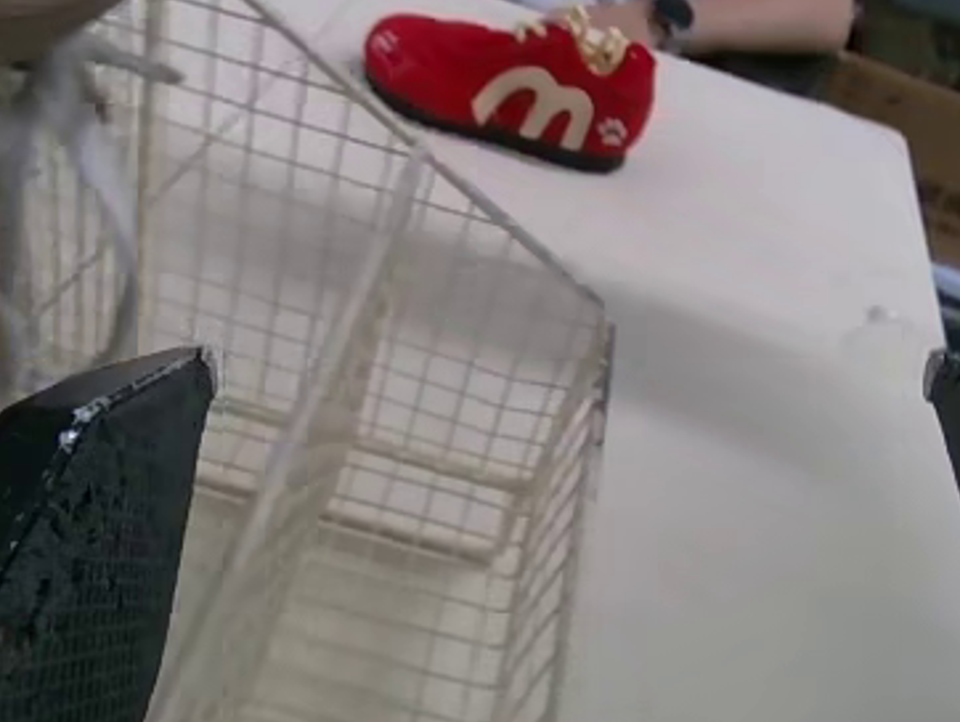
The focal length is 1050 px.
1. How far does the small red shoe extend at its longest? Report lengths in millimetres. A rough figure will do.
That's around 162 mm.
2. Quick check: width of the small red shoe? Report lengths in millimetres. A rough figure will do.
About 64 mm.
